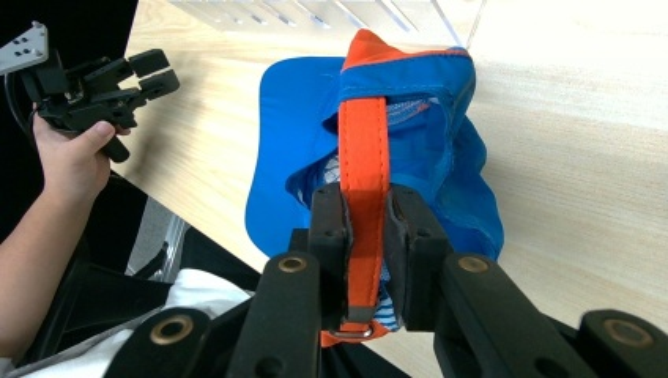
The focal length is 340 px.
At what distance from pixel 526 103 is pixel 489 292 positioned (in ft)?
0.612

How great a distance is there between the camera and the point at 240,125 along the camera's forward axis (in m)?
0.363

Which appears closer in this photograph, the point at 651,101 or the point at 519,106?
the point at 651,101

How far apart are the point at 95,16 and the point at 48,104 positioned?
2.962 feet

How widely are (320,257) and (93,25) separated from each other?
1285mm

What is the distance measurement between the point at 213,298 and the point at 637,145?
17.39 inches

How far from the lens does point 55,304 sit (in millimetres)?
451

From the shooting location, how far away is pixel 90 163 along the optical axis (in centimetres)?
37.8

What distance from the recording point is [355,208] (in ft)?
0.360

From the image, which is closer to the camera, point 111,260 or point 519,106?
point 519,106

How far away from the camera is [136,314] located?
578mm

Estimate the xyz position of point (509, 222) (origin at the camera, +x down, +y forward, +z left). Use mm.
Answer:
(21, 207, -107)

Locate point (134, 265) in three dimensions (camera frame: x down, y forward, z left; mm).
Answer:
(382, 1695, 989)

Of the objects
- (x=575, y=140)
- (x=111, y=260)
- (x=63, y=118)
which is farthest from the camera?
(x=111, y=260)

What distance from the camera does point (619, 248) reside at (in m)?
0.176

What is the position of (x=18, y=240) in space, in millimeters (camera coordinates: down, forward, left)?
(60, 397, 368)

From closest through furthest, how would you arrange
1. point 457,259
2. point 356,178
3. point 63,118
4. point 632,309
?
point 457,259, point 356,178, point 632,309, point 63,118

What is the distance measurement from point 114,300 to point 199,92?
366mm

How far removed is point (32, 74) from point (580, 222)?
17.97 inches

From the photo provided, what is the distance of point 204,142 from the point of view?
0.395 m

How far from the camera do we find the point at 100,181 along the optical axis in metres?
0.417

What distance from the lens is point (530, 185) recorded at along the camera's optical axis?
0.203m
